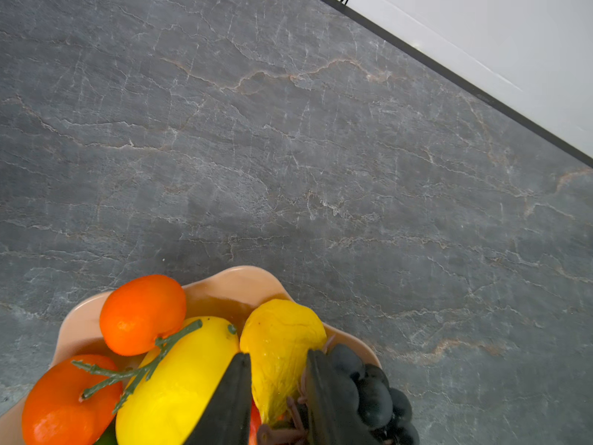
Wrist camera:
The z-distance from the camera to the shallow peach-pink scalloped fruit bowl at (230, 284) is 0.16 m.
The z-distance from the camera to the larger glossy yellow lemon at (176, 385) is 0.12 m.
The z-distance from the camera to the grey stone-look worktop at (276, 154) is 0.26 m.
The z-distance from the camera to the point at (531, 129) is 0.36 m.
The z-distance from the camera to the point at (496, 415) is 0.26 m.
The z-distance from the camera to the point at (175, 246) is 0.21 m.
